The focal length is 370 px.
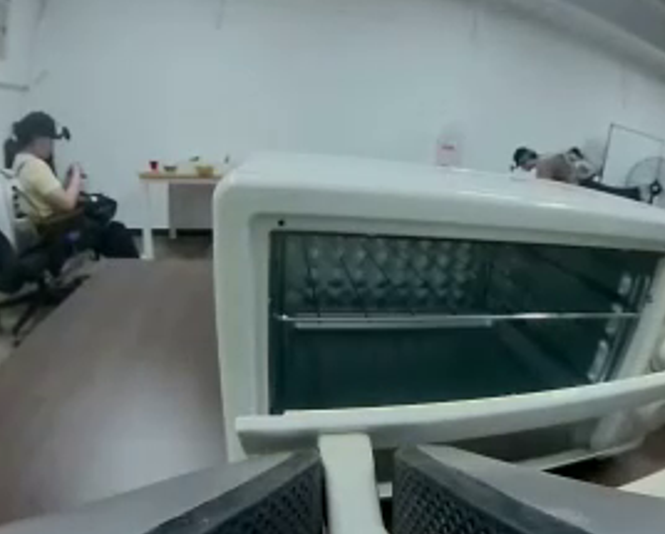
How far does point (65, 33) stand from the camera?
2.754 metres

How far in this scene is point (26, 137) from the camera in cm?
166.0

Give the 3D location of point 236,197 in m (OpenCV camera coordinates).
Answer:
(-0.046, -0.033, 0.177)

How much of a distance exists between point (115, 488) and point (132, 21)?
389.8 centimetres

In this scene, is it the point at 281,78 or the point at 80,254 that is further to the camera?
the point at 281,78

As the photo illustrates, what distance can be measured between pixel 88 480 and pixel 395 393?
296 millimetres

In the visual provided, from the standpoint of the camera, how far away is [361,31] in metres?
3.216

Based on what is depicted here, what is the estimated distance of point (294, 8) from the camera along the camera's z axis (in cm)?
306.2

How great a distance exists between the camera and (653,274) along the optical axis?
0.256 metres

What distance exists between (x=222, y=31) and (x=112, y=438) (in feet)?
11.958

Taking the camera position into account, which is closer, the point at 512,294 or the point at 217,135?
the point at 512,294

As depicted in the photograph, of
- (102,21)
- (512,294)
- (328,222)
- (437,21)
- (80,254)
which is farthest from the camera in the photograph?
(437,21)

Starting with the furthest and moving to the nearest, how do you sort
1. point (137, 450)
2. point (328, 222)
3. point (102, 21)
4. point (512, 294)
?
point (102, 21)
point (512, 294)
point (137, 450)
point (328, 222)

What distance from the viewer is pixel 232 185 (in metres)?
0.175

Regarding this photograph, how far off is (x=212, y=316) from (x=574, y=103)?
190.05 inches

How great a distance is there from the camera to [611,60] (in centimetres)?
362.7

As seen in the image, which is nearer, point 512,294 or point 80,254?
point 512,294

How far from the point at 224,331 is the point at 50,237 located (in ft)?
6.870

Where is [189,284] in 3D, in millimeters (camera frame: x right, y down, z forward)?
(-280, 34, 715)

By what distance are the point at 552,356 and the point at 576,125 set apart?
474.0 centimetres

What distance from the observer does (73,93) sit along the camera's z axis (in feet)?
9.702

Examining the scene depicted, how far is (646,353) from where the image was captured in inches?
10.48

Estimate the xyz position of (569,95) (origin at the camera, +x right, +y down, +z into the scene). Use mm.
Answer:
(2760, -2018, 3716)
